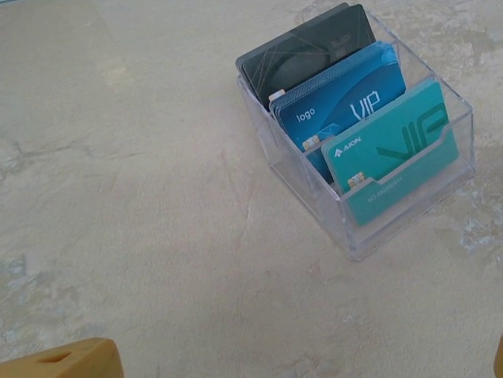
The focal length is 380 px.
To open up the sideways distance to the teal-green card at (x=377, y=146), should the arm shift left or right as seen by the wrist camera?
a. right b. left
-> b. left
In a 180-degree rotated copy of this photo, is the gripper to the right of the teal-green card at (x=377, y=146)?
a. no b. yes
-> b. yes
